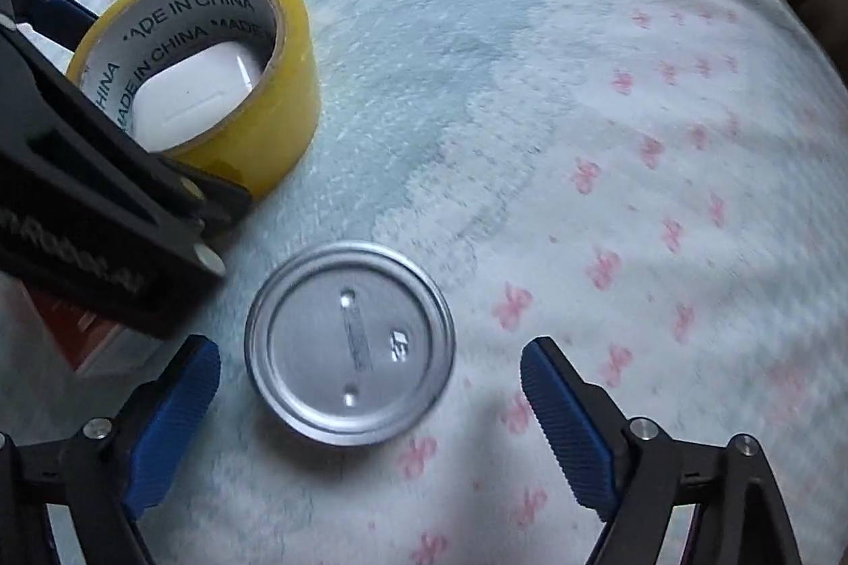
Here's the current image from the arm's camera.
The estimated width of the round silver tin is 5.2 centimetres.
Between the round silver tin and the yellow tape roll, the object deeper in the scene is the yellow tape roll.
